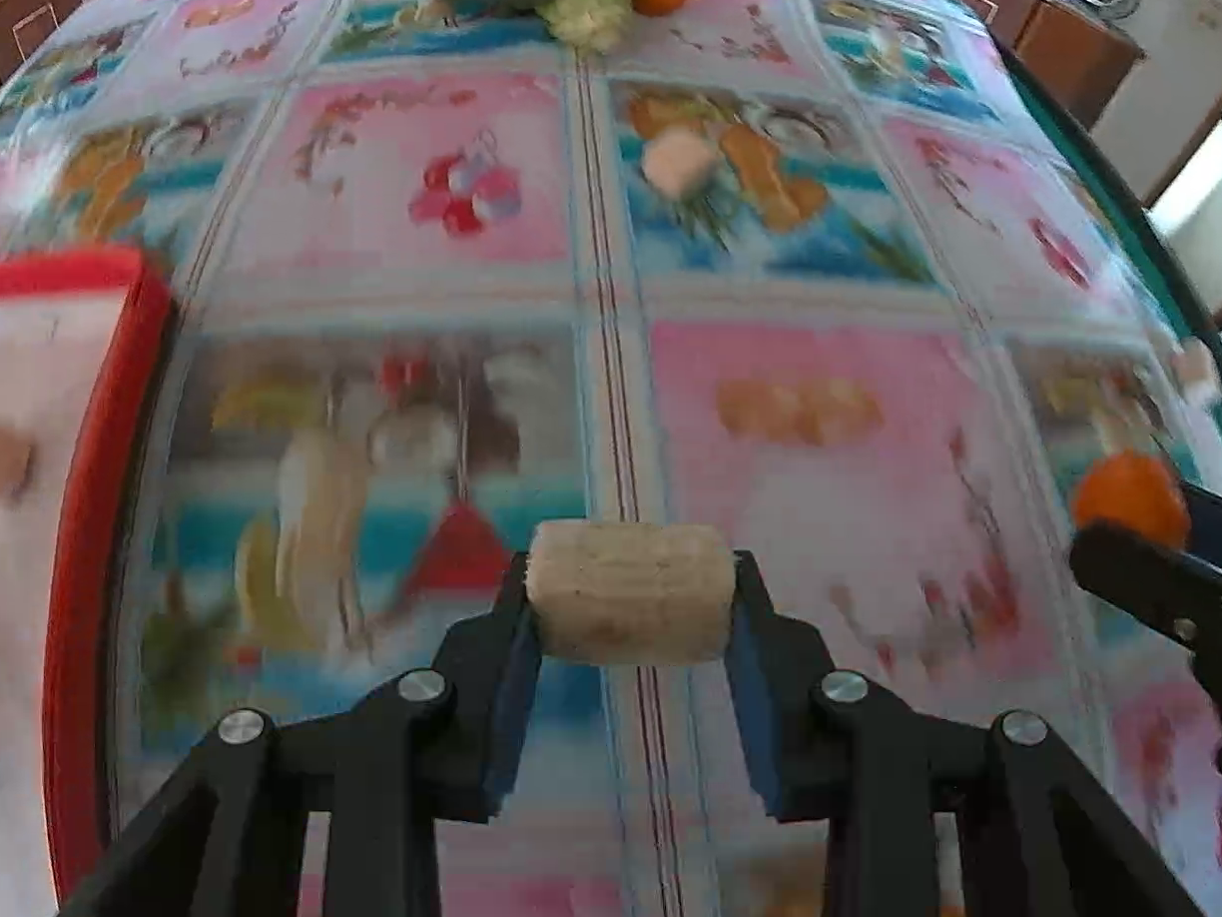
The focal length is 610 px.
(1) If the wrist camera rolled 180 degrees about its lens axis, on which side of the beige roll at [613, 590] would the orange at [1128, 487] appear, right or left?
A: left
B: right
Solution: A: left
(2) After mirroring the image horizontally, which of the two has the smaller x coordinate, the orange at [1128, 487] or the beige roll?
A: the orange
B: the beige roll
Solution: A: the orange
